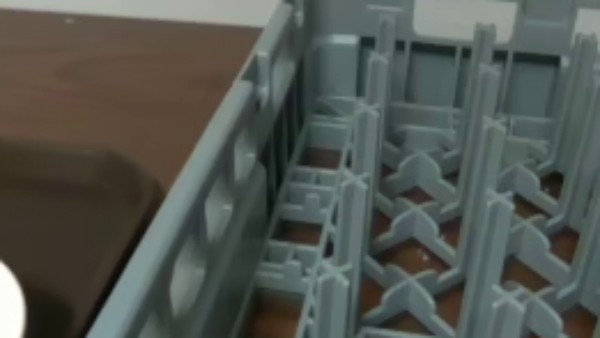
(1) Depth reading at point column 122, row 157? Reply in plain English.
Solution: Measured from the camera, point column 122, row 157 is 43.1 centimeters away.
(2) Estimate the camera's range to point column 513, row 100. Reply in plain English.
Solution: Point column 513, row 100 lies at roughly 45.7 centimeters from the camera.
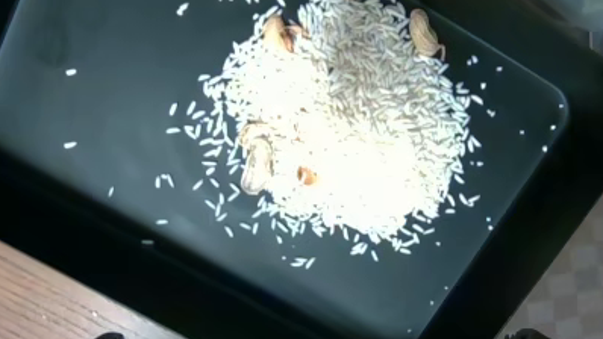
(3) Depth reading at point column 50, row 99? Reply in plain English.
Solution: Measured from the camera, point column 50, row 99 is 23.7 centimeters away.
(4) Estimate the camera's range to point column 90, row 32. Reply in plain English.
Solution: Point column 90, row 32 lies at roughly 23.0 centimeters from the camera.
